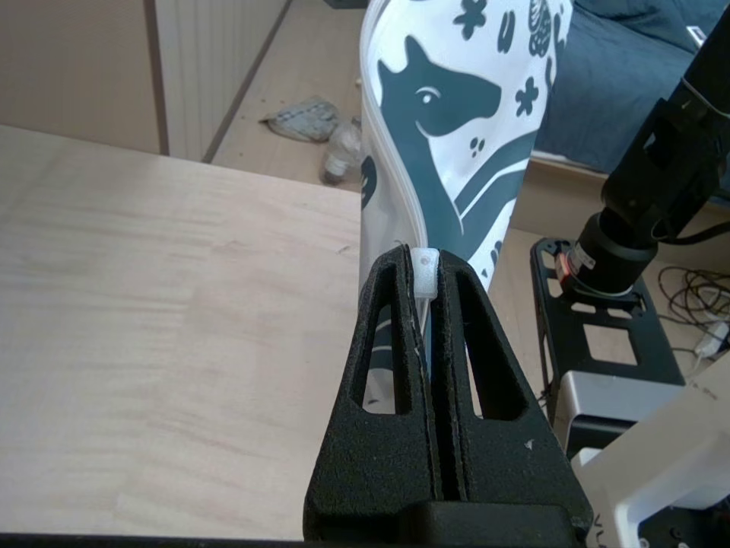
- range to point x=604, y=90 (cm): 118.0
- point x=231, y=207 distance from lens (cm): 35.6
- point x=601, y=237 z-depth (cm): 54.6
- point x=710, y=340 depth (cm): 141.7
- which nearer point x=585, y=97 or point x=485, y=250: point x=485, y=250
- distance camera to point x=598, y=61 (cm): 117.8
